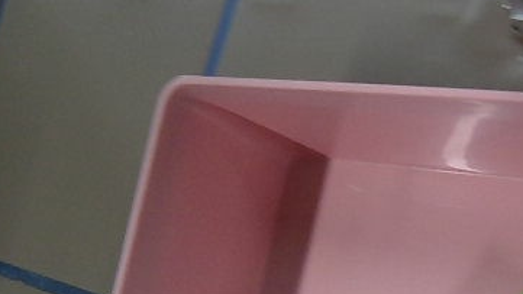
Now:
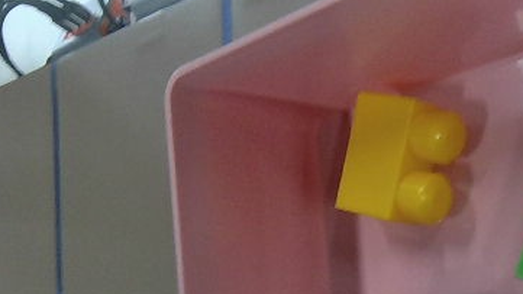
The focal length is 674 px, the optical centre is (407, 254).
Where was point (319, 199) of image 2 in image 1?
[271, 229]
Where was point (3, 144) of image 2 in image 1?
out of view
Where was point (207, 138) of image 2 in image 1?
[189, 148]
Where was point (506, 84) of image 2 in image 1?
[489, 198]
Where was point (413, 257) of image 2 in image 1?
out of view
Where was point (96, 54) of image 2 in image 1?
out of view
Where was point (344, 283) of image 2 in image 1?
out of view
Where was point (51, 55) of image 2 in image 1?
out of view
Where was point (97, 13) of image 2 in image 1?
out of view
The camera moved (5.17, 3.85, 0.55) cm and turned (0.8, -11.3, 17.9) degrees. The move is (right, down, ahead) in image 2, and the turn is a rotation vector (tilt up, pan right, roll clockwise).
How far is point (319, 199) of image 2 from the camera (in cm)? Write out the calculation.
Match in image 1: (271, 229)
Lens distortion: small
Without the rotation = (271, 229) rotated by (-0.8, 11.3, -17.9) degrees = (404, 260)
Shift in x = 404 - 319 = 85 px
Pixels from centre = 404 - 407 = -3 px
Depth = (focal length × move right - pixels from centre × move ahead) / shift = (674 × 5.17 - (-3) × 0.55) / 85 = (3484.58 - (-1.65)) / 85 = 3486.23 / 85 = 41.0 cm
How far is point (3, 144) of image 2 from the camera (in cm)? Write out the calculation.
Match in image 1: out of view, so can't triangulate
Depth by eye ≈ 67.0 cm
